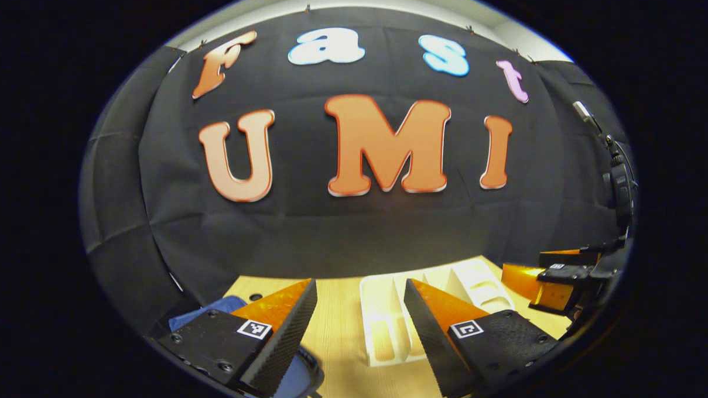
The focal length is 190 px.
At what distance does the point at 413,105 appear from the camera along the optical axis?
0.481 meters

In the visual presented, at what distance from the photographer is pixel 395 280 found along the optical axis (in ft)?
1.341

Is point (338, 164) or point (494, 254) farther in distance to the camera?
point (494, 254)

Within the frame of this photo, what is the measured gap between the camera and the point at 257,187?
1.784 ft

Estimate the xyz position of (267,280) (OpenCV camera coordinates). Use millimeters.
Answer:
(-378, 396, 676)

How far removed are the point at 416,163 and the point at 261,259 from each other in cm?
70.4

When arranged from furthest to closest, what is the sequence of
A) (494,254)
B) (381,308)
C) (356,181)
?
(494,254)
(356,181)
(381,308)

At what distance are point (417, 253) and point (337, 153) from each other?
20.35 inches

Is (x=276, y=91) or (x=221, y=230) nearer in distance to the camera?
(x=276, y=91)

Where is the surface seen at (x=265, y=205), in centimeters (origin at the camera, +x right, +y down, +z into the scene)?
(-29.4, 2.1, 57.2)

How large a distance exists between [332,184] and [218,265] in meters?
0.663

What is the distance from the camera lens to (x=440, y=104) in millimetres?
478

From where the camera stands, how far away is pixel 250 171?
0.526 metres

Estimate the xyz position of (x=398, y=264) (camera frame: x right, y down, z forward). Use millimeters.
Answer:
(178, 298, 690)

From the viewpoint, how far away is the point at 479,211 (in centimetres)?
61.2

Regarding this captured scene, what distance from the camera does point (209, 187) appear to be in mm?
542

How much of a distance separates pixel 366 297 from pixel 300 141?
0.521m

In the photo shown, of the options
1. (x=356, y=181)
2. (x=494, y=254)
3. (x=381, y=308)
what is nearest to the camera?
(x=381, y=308)

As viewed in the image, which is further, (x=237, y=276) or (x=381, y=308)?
(x=237, y=276)

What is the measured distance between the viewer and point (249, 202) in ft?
1.878

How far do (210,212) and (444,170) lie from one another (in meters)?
0.870

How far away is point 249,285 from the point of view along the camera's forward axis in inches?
24.81

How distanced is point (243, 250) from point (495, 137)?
3.617 feet
